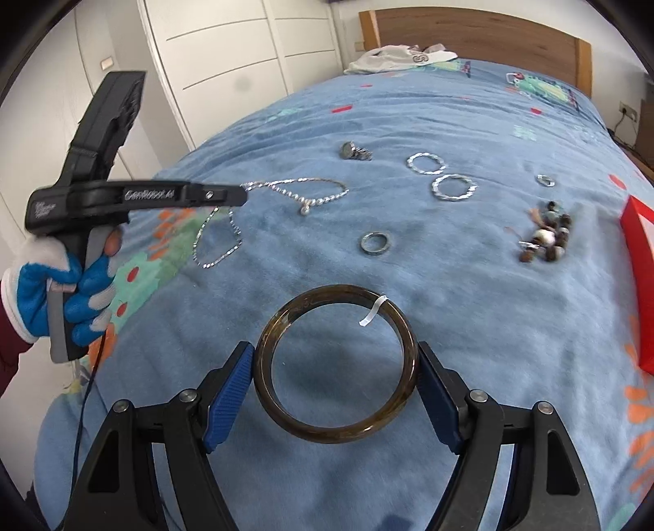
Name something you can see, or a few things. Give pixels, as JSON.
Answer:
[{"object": "brown bangle", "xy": [331, 435]}, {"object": "necklace", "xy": [303, 196]}]

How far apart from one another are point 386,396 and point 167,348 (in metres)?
0.163

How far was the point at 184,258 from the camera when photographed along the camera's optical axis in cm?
22.9

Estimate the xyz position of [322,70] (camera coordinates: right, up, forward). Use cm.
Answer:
(-7.3, 150.3, 135.4)

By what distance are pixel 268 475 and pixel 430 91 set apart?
2.576ft

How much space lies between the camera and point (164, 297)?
0.199 meters

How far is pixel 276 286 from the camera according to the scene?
0.177m

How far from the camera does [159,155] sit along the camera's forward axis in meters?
1.158

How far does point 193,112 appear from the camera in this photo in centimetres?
84.0

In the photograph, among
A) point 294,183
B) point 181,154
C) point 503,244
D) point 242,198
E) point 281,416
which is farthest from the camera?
point 181,154

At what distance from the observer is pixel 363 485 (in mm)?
88

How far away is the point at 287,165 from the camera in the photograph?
29.1 cm

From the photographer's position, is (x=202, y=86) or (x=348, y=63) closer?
(x=202, y=86)

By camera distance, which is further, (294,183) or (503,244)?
(294,183)

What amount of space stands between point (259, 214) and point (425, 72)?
1.195 m

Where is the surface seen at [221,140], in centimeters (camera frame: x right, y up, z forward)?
(-28.1, 34.8, 52.3)

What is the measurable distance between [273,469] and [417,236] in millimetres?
174

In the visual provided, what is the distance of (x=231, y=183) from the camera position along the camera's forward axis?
29.9cm
